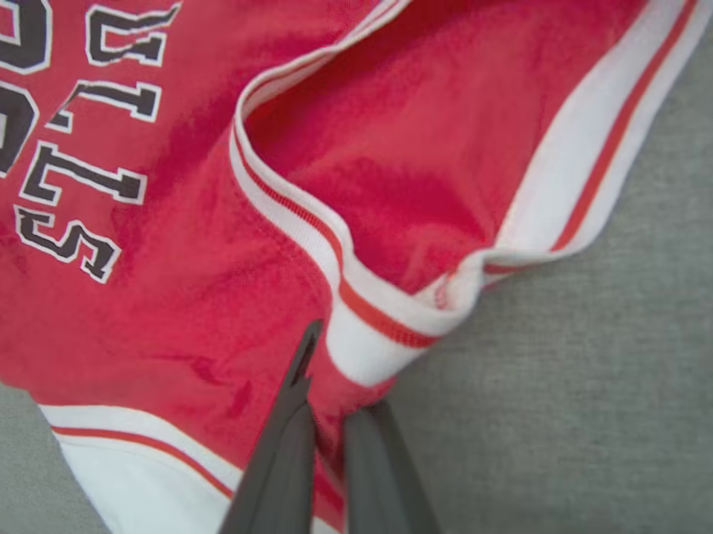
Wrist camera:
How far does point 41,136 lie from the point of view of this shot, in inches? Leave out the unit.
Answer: 6
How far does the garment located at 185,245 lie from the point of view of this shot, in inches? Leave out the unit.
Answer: 5
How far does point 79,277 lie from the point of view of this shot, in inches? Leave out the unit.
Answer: 5
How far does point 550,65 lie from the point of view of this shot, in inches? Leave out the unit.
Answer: 4
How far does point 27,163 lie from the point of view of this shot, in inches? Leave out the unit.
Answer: 6
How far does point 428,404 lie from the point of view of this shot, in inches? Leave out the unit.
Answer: 4
